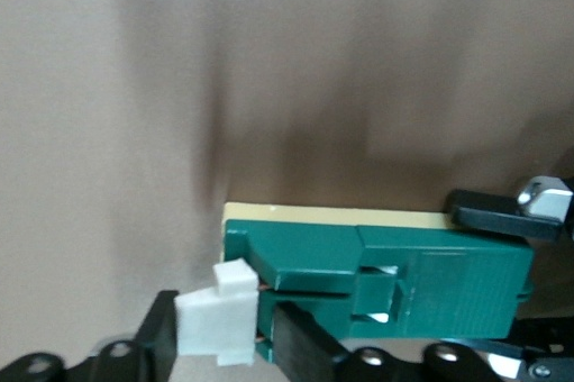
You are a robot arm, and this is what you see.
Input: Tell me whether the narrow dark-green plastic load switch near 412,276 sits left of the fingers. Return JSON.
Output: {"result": false}
